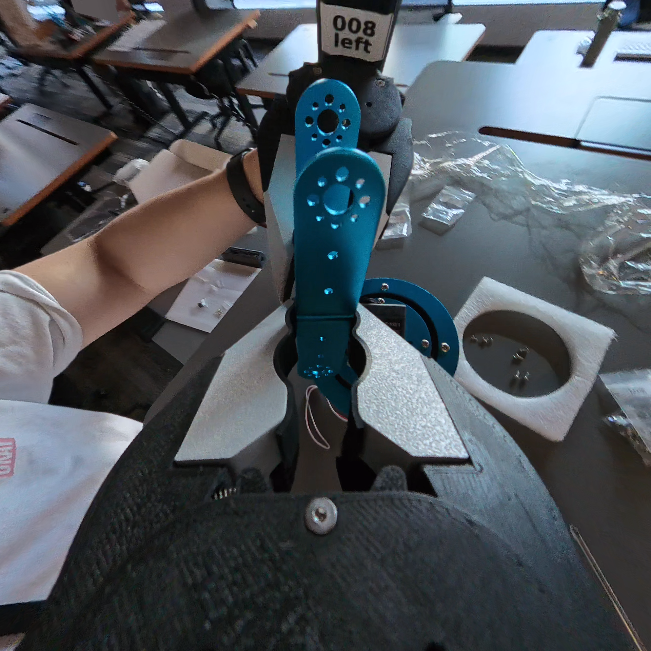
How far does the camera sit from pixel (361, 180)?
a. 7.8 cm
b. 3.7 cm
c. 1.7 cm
a
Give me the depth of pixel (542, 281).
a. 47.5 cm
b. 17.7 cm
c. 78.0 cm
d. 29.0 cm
d
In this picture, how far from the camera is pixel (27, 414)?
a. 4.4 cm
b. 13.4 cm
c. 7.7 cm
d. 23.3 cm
d
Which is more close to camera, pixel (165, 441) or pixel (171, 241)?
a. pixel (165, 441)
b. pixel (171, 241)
a
